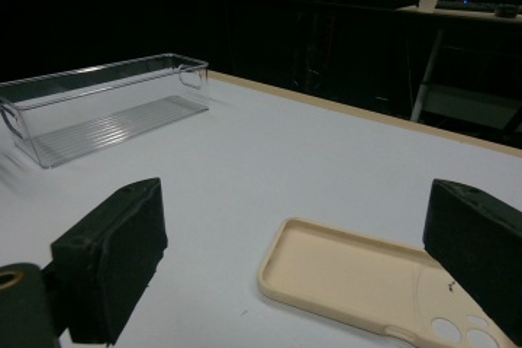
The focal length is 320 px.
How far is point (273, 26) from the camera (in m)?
1.74
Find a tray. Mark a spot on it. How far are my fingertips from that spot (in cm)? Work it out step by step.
Where the fingertips would meet: pixel (291, 191), depth ~ 11.2 cm
Tray: pixel (73, 112), depth ~ 35.5 cm
Forward = object depth - fingertip depth = 35.5 - 11.2 = 24.3 cm
Right of the fingertips ~ -22.8 cm
Down from the fingertips ~ -7.6 cm
Straight-line distance = sqrt(forward**2 + right**2 + down**2) = sqrt(24.3**2 + (-22.8)**2 + (-7.6)**2) = 34.2 cm
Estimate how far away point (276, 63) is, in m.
1.83
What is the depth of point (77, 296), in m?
0.06
